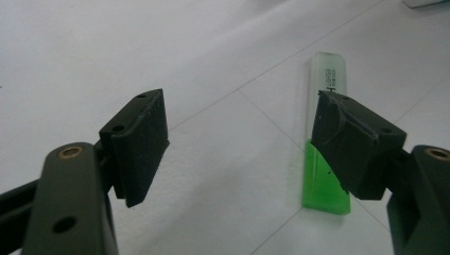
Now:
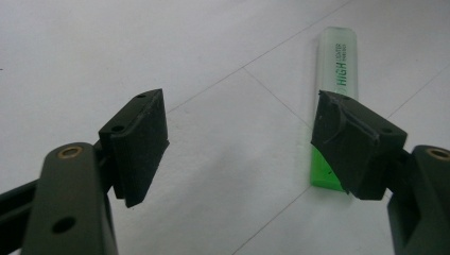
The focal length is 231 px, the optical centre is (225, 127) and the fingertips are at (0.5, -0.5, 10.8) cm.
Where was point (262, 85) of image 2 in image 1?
[256, 107]
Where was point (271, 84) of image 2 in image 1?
[265, 106]
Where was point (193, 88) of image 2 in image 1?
[190, 109]
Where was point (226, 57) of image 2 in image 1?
[222, 79]
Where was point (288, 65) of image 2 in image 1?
[281, 88]
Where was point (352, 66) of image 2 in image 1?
[342, 90]
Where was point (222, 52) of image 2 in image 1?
[218, 74]
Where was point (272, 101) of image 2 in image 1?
[265, 123]
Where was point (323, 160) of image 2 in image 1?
[314, 183]
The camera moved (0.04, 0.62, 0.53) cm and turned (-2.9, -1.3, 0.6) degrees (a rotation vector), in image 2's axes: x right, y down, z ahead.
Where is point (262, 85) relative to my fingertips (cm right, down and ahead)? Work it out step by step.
In image 1: (256, 107)
Lens distortion: small
With the camera's turn undone = (256, 107) rotated by (2.9, 1.3, -0.6) degrees = (261, 95)
Disparity in y = 95 - 85 = 10 px
Pixels from centre = 95 - 127 = -32 px
Depth = (focal length * move down - pixels from centre * move ahead) / disparity = (231 * 0.62 - (-32) * 0.53) / 10 = (143.22 - (-16.96)) / 10 = 160.18 / 10 = 16.0 cm
Right of the camera = (x - centre x) * depth / focal length = (262 - 225) * 16.0 / 231 = 2.6 cm
Down from the camera = (y - centre y) * depth / focal length = (85 - 127) * 16.0 / 231 = -2.9 cm
From the fingertips = (right, down, depth) - fingertips = (2.6, -2.9, 16.0) - (0.5, -0.5, 10.8) = (2.1, -2.4, 5.2) cm
Between the fingers? no
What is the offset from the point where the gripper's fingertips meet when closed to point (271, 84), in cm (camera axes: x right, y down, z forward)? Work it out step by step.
In image 1: (265, 106)
Lens distortion: small
With the camera's turn undone = (265, 106) rotated by (2.9, 1.3, -0.6) degrees = (270, 94)
Disparity in y = 94 - 84 = 10 px
Pixels from centre = 94 - 127 = -33 px
Depth = (focal length * move down - pixels from centre * move ahead) / disparity = (231 * 0.62 - (-33) * 0.53) / 10 = (143.22 - (-17.49)) / 10 = 160.71 / 10 = 16.1 cm
Right of the camera = (x - centre x) * depth / focal length = (271 - 225) * 16.1 / 231 = 3.2 cm
Down from the camera = (y - centre y) * depth / focal length = (84 - 127) * 16.1 / 231 = -3.0 cm
From the fingertips = (right, down, depth) - fingertips = (3.2, -3.0, 16.1) - (0.5, -0.5, 10.8) = (2.7, -2.5, 5.3) cm
Between the fingers? no
